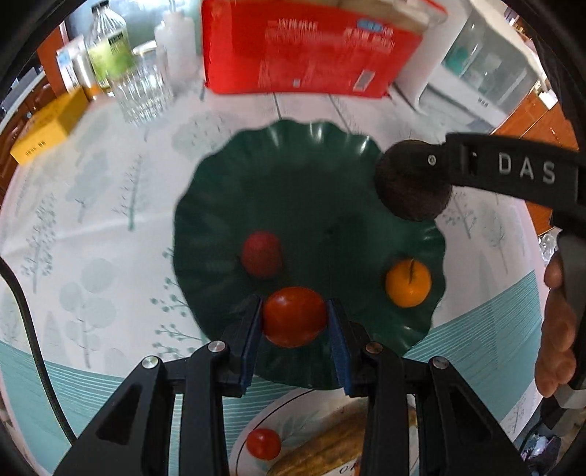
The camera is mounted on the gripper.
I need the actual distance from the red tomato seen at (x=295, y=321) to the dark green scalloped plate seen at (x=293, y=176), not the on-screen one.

14.0 centimeters

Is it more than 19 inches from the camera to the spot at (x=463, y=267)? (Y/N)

N

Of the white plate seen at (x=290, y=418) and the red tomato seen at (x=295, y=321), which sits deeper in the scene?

The white plate

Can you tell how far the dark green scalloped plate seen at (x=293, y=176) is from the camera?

20.1 centimeters

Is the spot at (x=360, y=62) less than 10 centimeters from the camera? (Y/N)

N

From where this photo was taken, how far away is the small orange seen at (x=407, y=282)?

15.6 centimeters

